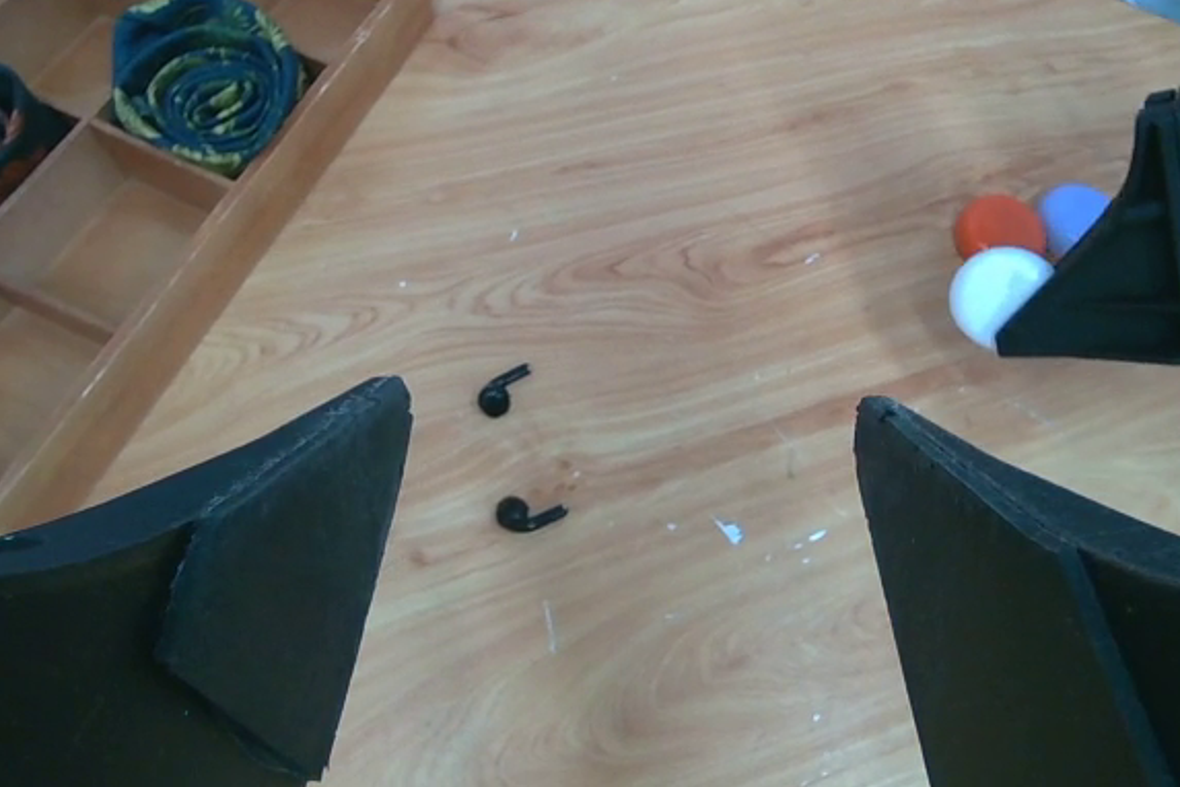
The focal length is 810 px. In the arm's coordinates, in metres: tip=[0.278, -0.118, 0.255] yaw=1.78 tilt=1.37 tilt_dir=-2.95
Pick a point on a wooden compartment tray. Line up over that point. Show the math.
Wooden compartment tray: pixel (112, 258)
Spot straight below the gripper: (583, 599)
Gap right in the picture ≈ -0.248 m
Gap up in the picture ≈ 0.152 m
Picture right, in the arm's axes = (cos(yaw), sin(yaw)) = (cos(1.78), sin(1.78)) = (-0.208, 0.978)
Picture up, in the arm's axes = (-sin(yaw), cos(yaw)) = (-0.978, -0.208)
Move = gap right × picture right + gap up × picture up = -0.248 × (-0.208, 0.978) + 0.152 × (-0.978, -0.208) = (-0.097, -0.274) m
Goal = tip + move = (0.278, -0.118) + (-0.097, -0.274) = (0.181, -0.392) m
Length of the move = √((-0.097)² + (-0.274)²) = 0.291 m
Lined up before the move (within 0.02 m)? 0.291 ≥ 0.02, so no
